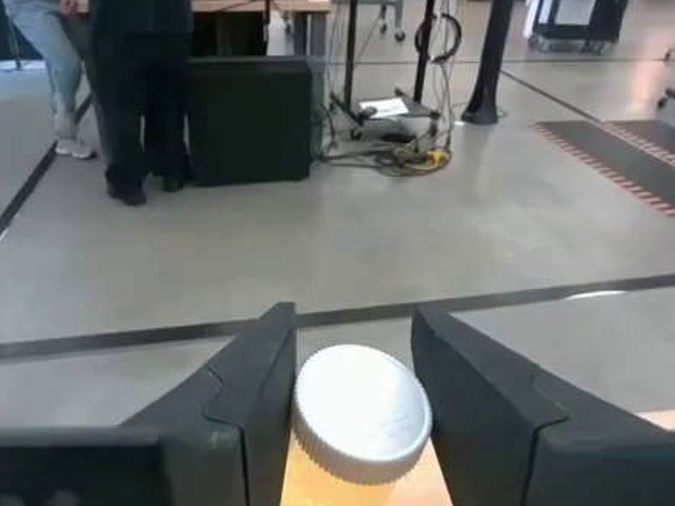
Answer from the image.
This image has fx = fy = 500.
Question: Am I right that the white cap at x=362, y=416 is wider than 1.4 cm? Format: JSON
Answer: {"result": true}

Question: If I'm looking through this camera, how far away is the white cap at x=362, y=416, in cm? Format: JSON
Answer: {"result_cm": 8.7}

